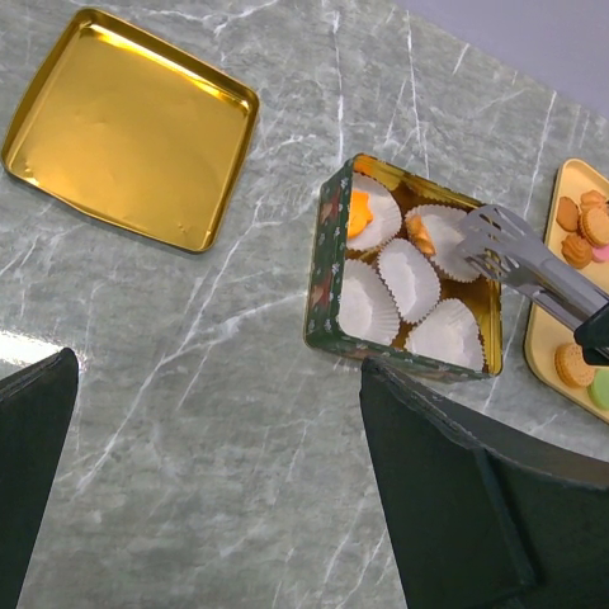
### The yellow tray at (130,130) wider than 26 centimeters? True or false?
False.

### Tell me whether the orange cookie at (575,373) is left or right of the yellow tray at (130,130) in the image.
right

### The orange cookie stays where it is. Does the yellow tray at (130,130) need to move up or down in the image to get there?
down

